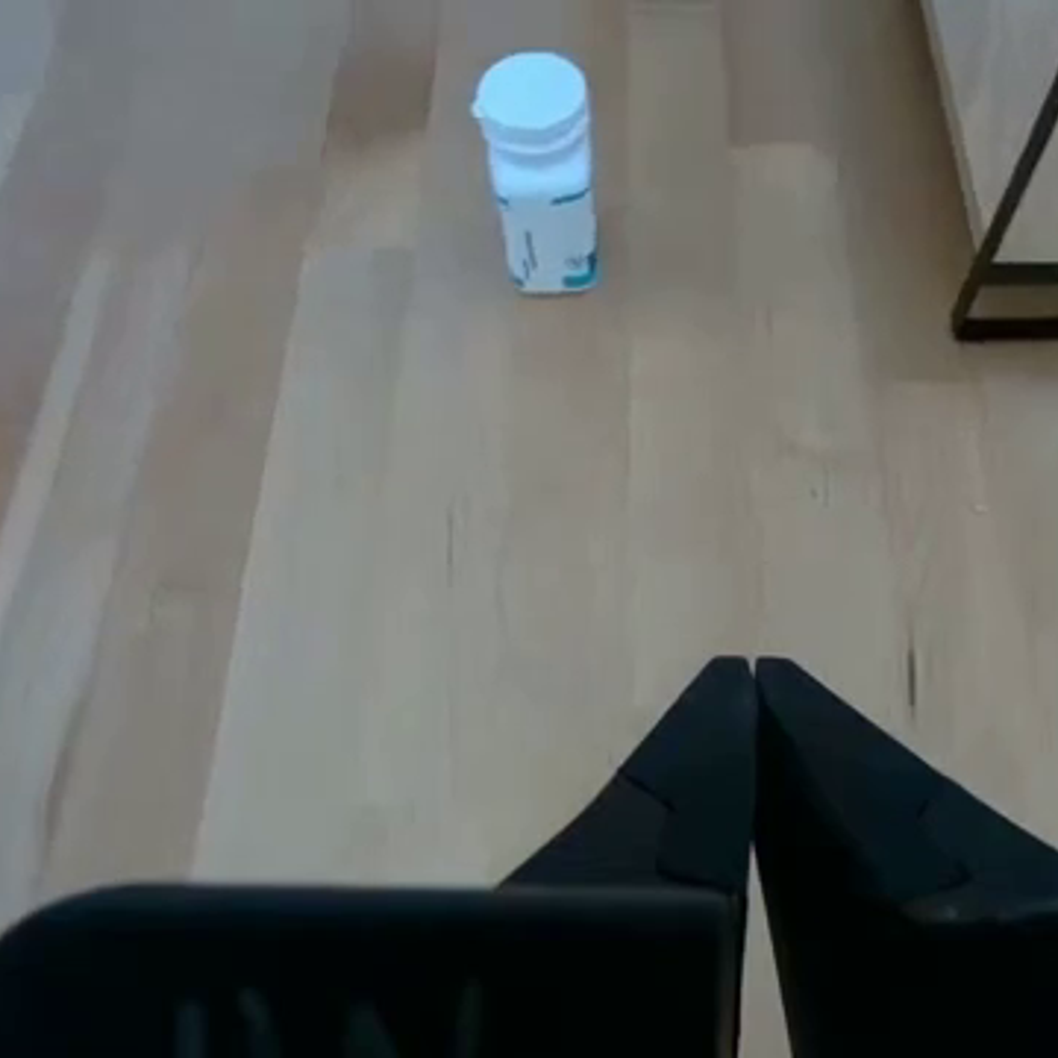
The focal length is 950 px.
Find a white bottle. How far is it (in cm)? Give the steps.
Pixel: (533, 92)
Opposite edges: (492, 176), (592, 170)
Size in the image = √((592 - 492)² + (176 - 170)²) = 100 px
Real size ≈ 3.6 cm
Distance from the camera = focal length × real size / size in the image = 950 × 3.6 / 100 = 34.2 cm
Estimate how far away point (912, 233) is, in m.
0.417
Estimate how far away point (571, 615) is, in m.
0.342
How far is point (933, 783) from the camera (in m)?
0.074
